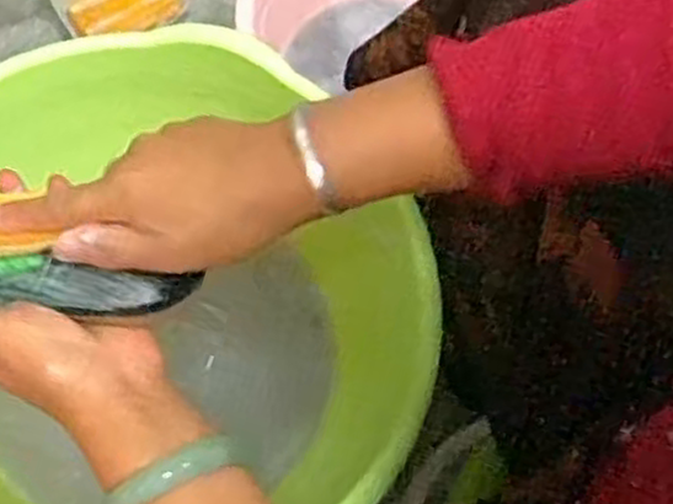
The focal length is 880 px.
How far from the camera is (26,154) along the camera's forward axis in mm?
601

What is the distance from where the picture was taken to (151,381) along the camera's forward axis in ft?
1.25

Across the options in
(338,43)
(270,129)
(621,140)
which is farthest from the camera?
(338,43)

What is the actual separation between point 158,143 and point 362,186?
0.10m

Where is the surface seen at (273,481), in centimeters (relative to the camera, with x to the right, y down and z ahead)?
(-4.3, 15.4, 58.3)

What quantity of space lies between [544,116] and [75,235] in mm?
209

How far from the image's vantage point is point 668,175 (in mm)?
361

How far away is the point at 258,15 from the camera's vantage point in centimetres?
91.2

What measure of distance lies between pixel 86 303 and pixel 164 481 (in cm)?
9.6

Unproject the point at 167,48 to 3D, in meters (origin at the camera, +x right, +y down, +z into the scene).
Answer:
(-0.111, -0.133, 0.571)

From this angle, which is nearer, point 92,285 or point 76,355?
point 76,355

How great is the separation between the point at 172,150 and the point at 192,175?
0.054 feet

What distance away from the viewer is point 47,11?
916mm

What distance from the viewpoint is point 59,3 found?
89.2cm

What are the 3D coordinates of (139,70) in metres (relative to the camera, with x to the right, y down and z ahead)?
(-0.133, -0.122, 0.583)

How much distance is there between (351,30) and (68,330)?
65.2 centimetres

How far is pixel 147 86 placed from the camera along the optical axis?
595 millimetres

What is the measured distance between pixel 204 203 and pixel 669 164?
0.19 meters

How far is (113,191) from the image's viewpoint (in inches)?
15.52

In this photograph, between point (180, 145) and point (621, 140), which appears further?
point (180, 145)

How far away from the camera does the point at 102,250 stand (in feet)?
1.29

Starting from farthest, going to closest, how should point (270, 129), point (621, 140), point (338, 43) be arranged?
1. point (338, 43)
2. point (270, 129)
3. point (621, 140)
